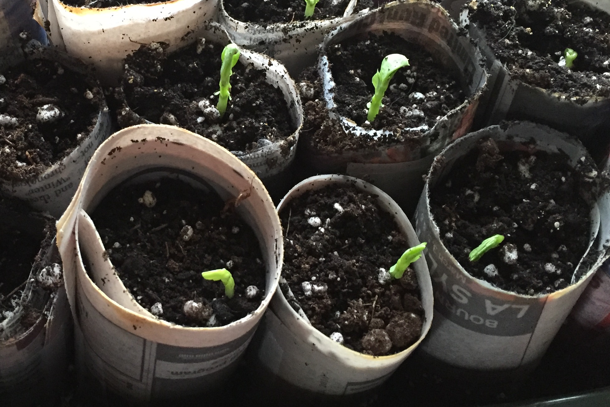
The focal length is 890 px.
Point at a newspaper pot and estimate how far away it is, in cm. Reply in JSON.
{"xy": [114, 310], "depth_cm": 26.2}
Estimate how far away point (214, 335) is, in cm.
25.9
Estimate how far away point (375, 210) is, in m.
0.30
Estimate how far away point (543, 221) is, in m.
0.29
